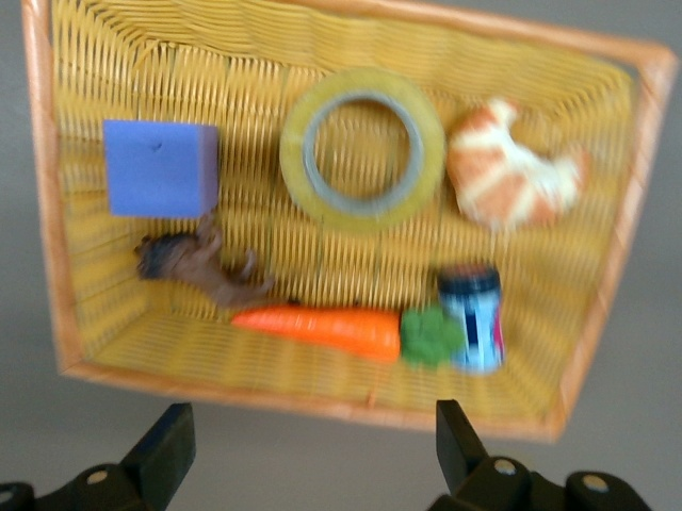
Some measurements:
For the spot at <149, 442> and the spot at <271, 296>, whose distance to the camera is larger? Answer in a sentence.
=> Of the spot at <149, 442> and the spot at <271, 296>, the more distant from the viewpoint is the spot at <271, 296>.
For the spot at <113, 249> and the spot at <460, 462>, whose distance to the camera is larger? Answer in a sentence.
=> Of the spot at <113, 249> and the spot at <460, 462>, the more distant from the viewpoint is the spot at <113, 249>.
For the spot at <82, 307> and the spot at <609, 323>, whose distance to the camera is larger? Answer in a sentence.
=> Of the spot at <82, 307> and the spot at <609, 323>, the more distant from the viewpoint is the spot at <609, 323>.
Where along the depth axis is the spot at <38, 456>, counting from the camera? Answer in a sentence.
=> The z-distance from the camera to the spot at <38, 456> is 40.4 cm.
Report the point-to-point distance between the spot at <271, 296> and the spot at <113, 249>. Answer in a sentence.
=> The distance from the spot at <271, 296> to the spot at <113, 249> is 12.8 cm.
